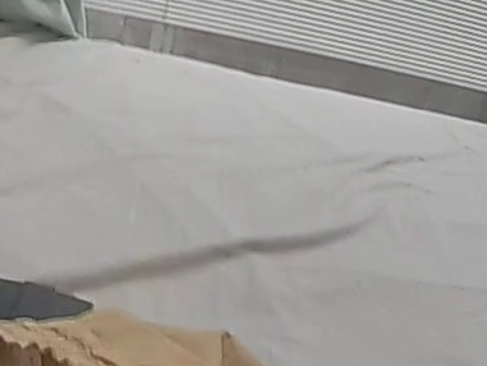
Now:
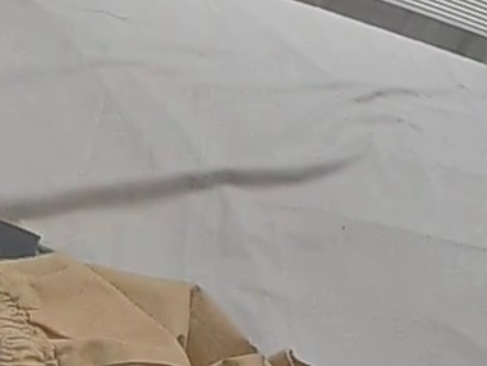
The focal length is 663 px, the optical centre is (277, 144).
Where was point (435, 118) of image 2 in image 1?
[443, 176]
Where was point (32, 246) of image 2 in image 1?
[88, 308]
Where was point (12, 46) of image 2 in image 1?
[55, 147]
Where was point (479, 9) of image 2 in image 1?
out of view
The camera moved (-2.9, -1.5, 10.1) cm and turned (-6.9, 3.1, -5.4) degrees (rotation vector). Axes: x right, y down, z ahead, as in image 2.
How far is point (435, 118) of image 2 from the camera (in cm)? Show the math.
Same point in image 1: (443, 176)
Lens distortion: small
Corrected for the turn = (443, 176) rotated by (6.9, -3.1, 5.4) degrees = (405, 110)
Shift in x = 405 - 435 = -30 px
Pixels from centre = 405 - 277 = 128 px
Depth = (focal length · move right - pixels from centre · move ahead) / shift = (663 · (-2.9) - 128 · 10.1) / (-30) = (-1922.7 - 1292.8) / (-30) = -3215.5 / (-30) = 107.2 cm
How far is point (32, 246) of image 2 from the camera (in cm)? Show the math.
Same point in image 1: (88, 308)
Lens distortion: too large to triangulate
Depth by eye ≈ 48.2 cm
